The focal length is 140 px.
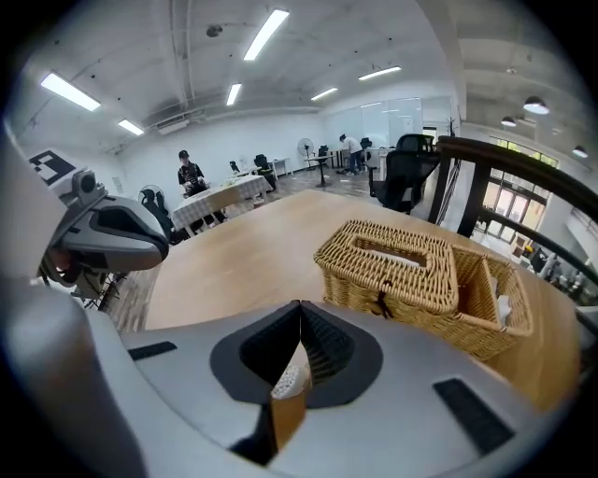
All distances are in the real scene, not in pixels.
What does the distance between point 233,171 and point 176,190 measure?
2.17 meters

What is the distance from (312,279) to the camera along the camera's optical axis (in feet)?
0.95

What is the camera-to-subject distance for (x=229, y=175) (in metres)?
4.72

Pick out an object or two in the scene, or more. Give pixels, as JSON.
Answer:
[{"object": "white swab heads", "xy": [290, 377]}]

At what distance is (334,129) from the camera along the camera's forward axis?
5366mm

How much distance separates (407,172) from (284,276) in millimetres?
1368

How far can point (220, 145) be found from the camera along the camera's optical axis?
4139mm

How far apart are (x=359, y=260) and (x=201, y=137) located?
597.4 centimetres

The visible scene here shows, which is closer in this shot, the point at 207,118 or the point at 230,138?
the point at 207,118

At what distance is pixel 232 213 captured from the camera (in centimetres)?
315.5

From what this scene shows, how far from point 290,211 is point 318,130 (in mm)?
7275

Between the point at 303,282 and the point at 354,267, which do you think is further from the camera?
the point at 303,282

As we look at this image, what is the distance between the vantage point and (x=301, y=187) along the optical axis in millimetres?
4028

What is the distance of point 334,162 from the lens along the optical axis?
6002 mm

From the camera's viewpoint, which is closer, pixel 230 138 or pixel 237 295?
pixel 237 295

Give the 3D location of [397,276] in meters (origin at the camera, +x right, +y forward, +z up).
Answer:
(0.111, 0.141, -0.048)

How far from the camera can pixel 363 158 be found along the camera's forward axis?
442.3 cm

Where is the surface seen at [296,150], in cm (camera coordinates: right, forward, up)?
(-19.8, 575.9, 376.1)
